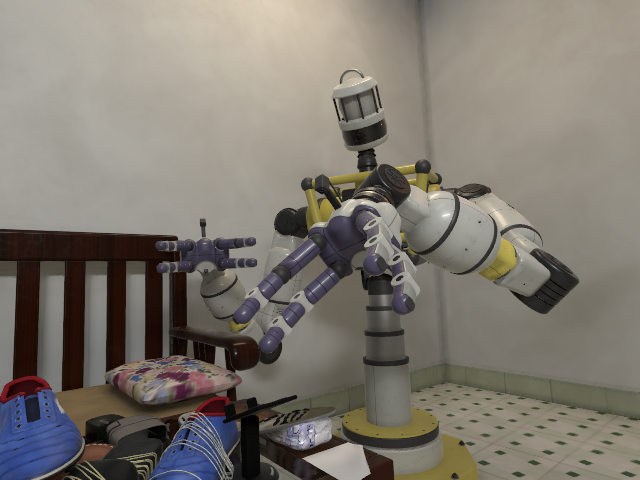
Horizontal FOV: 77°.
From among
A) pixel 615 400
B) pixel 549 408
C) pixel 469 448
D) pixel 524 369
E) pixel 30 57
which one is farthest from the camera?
pixel 524 369

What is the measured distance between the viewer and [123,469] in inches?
17.98

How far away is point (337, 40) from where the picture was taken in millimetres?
2374

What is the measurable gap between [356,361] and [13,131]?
180.3 centimetres

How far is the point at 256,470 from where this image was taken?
20.66 inches

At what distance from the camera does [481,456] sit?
1529 mm

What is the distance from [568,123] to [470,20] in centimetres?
98.3

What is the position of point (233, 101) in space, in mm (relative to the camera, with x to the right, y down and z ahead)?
(-406, -650, 1903)

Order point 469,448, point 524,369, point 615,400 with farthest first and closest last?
point 524,369 > point 615,400 > point 469,448

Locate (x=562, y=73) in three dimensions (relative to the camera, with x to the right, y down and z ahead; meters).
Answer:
(1.285, -0.882, 2.149)

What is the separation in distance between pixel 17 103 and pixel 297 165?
1.16 meters

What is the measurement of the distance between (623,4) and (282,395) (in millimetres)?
2470

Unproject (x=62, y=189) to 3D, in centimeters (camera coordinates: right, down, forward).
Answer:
(-91.4, -17.9, 143.9)

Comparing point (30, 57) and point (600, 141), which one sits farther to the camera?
point (600, 141)

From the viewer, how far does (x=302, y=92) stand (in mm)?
2168

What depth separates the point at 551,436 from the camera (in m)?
1.69

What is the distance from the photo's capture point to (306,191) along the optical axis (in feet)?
4.97

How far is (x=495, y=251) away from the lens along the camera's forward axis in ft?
2.61

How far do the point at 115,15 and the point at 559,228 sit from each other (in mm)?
2297

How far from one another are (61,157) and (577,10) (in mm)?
2515

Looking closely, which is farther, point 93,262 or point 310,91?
point 310,91

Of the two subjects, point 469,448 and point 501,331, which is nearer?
point 469,448

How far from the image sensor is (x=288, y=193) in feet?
6.69
